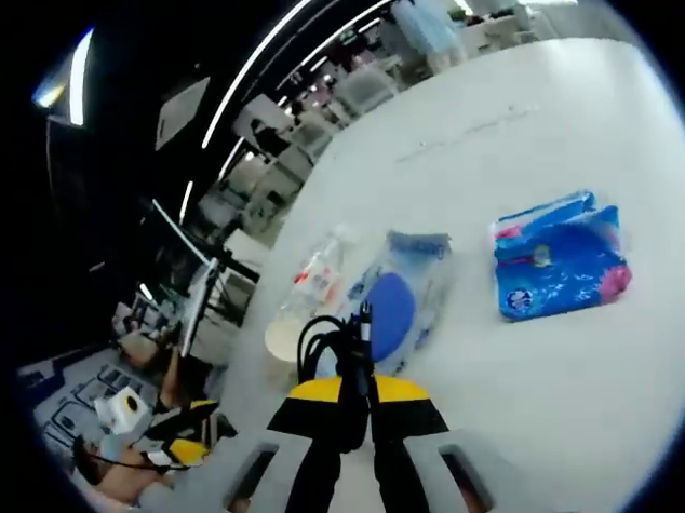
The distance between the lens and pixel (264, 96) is 394.8 centimeters.
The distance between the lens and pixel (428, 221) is 27.5 centimeters.
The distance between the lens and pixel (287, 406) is 6.9 centimeters.
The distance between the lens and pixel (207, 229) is 465.2 centimeters.
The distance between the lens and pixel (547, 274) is 12.9 centimeters.
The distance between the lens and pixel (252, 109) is 394.3 centimeters.
